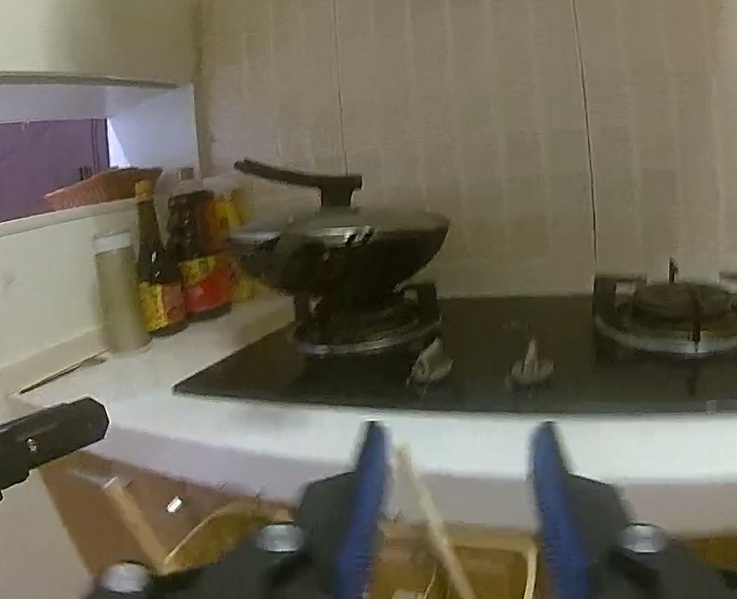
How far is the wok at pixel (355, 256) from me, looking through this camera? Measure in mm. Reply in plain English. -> The wok at pixel (355, 256) sits 594mm from the camera.
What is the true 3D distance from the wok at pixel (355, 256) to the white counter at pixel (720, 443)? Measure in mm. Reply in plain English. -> In the real scene, the wok at pixel (355, 256) and the white counter at pixel (720, 443) are separated by 422mm, point to point.
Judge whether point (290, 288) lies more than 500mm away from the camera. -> Yep.
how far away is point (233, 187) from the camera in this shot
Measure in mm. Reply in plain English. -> Seen from the camera, point (233, 187) lies at a depth of 1119mm.
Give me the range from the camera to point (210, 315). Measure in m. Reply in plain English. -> In this image, the depth of point (210, 315) is roughly 0.992m.
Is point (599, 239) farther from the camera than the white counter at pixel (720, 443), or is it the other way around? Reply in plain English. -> Of the pair point (599, 239) and the white counter at pixel (720, 443), the one farther out is point (599, 239).
